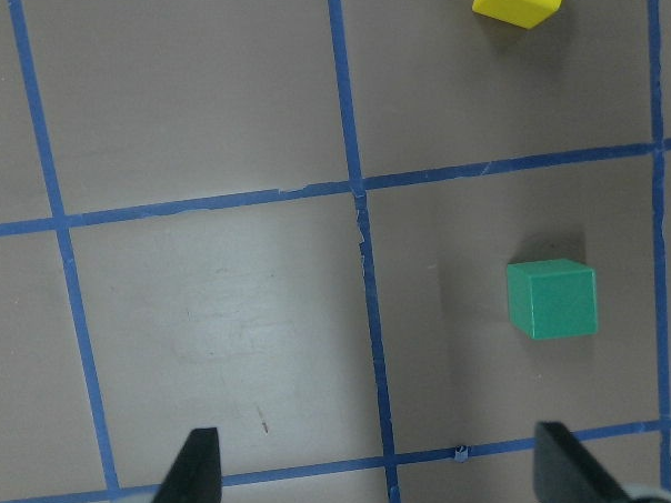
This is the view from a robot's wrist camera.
Report the depth value at point (507, 379). In camera coordinates, point (507, 379) has a depth of 17.3 inches.
In this image, is point (223, 263) over 7.6 inches away from the camera? (yes/no) Yes
Measure how far point (223, 263) and point (168, 404) are from each other. As the crow flies, point (223, 263) to point (168, 404) is 5.2 inches.
